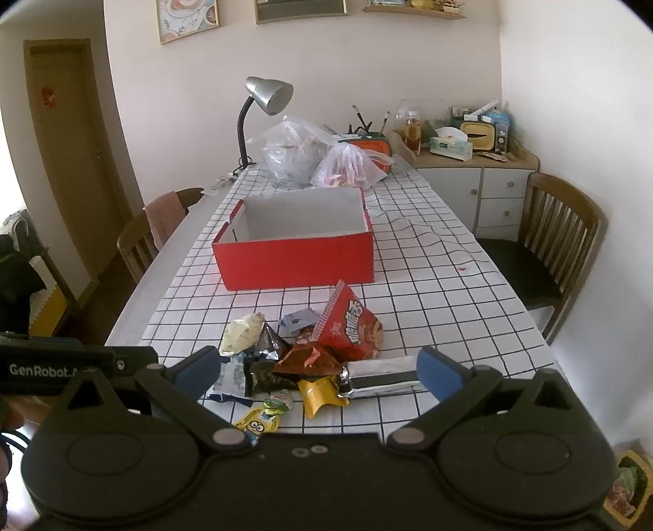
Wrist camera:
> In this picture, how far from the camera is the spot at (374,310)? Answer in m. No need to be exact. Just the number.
0.49
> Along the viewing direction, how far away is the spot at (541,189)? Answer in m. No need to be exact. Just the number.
0.96
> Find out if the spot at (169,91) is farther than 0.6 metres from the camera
yes
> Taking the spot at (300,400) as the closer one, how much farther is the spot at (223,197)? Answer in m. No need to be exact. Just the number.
0.65
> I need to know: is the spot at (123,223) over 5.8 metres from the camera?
no
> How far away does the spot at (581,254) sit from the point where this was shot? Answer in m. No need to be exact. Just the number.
0.76
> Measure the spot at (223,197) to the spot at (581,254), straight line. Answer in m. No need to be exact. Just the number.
1.29
